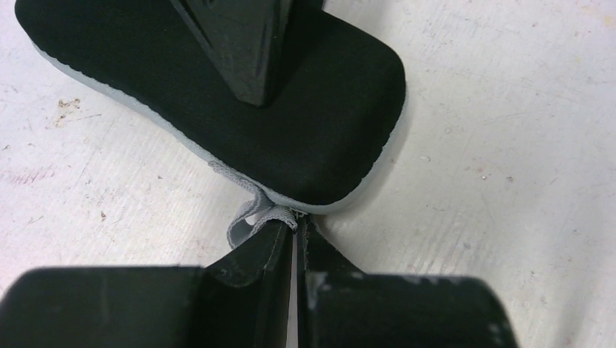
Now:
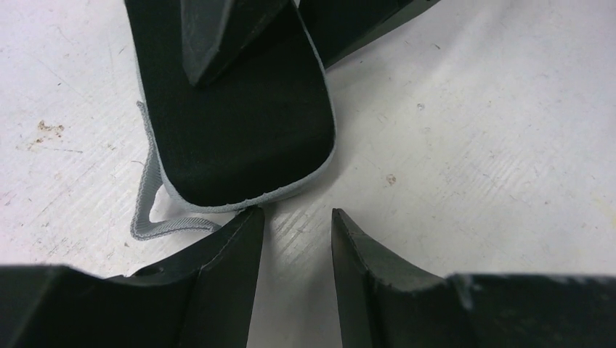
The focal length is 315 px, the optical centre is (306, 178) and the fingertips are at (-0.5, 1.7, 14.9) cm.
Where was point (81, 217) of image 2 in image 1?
[115, 166]
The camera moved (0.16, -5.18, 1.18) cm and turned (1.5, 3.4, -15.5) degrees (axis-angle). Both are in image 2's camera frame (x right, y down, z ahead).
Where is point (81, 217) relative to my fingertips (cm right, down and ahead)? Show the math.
Match in image 1: (115, 166)
Lens distortion: small
Corrected for the turn = (115, 166) rotated by (-1.5, -3.4, 15.5) degrees = (99, 119)
Parallax in y = 119 - 217 = -98 px
Pixels from centre = 119 - 178 = -59 px
Depth = (focal length * move down - pixels from centre * move ahead) / parallax = (315 * (-5.18) - (-59) * 1.18) / (-98) = (-1631.7 - (-69.62)) / (-98) = -1562.08 / (-98) = 15.9 cm
Right of the camera = (x - centre x) * depth / focal length = (81 - 306) * 15.9 / 315 = -11.4 cm
Down from the camera = (y - centre y) * depth / focal length = (217 - 178) * 15.9 / 315 = 2.0 cm
Offset = (right, down, depth) - fingertips = (-11.4, 2.0, 15.9) - (-0.5, 1.7, 14.9) = (-10.9, 0.3, 1.0) cm
Between the fingers? no
